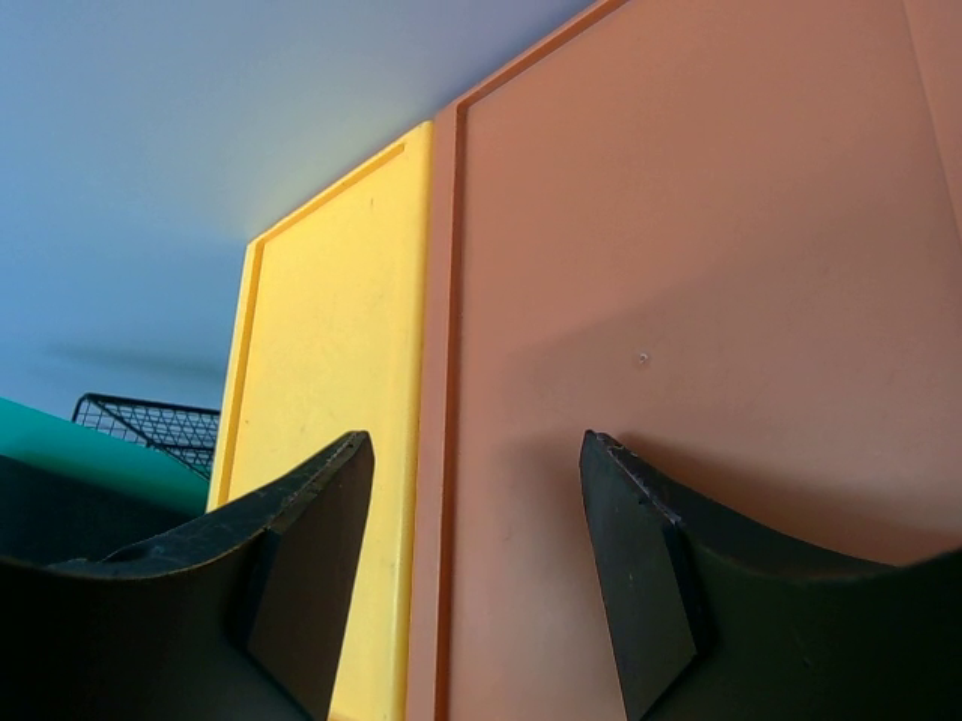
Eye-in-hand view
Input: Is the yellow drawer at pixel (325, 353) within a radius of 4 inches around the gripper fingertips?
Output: no
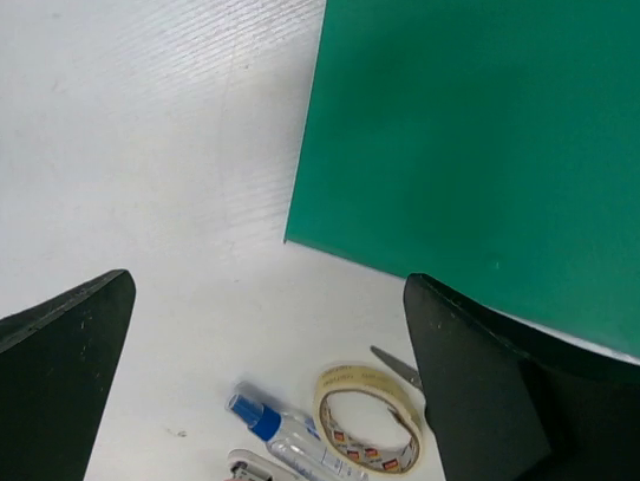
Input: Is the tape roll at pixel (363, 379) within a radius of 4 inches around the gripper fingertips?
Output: no
